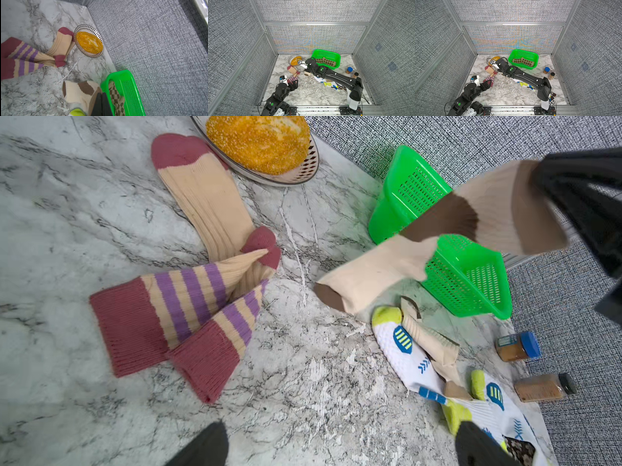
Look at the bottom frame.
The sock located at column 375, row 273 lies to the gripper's right.
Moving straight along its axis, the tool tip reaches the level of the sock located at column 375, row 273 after 0.212 metres.
